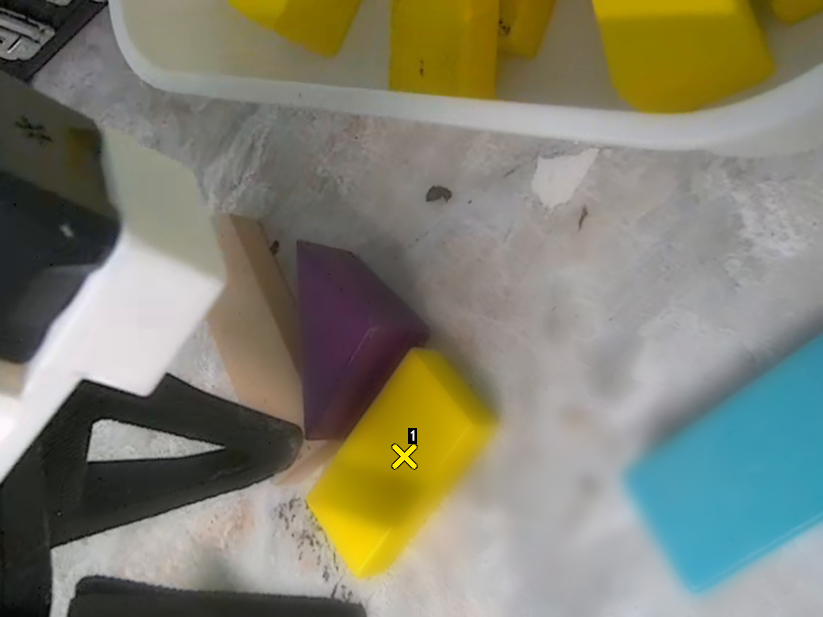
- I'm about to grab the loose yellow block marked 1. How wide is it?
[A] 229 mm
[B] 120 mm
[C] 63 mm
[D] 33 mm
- D
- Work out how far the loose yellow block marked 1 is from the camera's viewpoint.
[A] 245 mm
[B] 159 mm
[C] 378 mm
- A
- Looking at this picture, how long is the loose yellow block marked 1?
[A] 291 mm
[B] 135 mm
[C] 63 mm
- C
